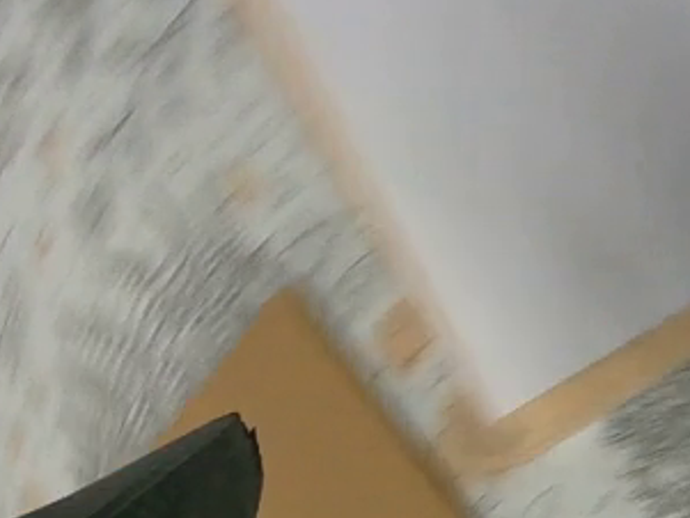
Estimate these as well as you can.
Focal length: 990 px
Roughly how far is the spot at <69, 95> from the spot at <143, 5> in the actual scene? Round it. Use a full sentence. The direct distance between the spot at <69, 95> and the spot at <143, 5> works out to 5 centimeters.
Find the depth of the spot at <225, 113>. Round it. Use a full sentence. Measured from the camera, the spot at <225, 113> is 35 centimeters away.
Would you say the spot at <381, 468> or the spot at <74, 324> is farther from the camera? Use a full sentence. Out of the spot at <381, 468> and the spot at <74, 324>, the one further from the camera is the spot at <74, 324>.
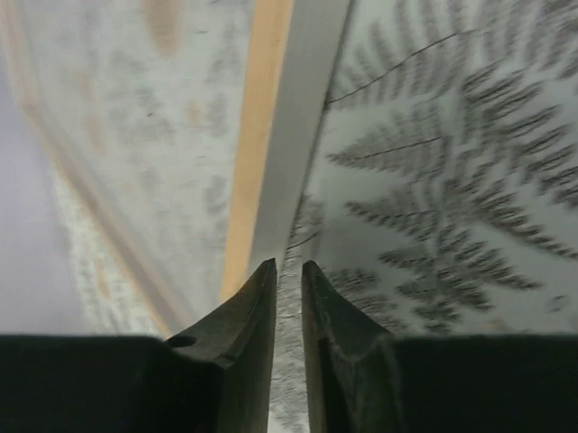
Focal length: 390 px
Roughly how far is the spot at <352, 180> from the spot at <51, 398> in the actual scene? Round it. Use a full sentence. The direct distance between the spot at <352, 180> and the spot at <51, 398> works out to 11 centimeters.
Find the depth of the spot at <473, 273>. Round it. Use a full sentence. Measured from the camera, the spot at <473, 273> is 11 centimeters away.
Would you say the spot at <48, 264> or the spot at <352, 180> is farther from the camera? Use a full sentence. Out of the spot at <48, 264> and the spot at <352, 180>, the one further from the camera is the spot at <48, 264>.
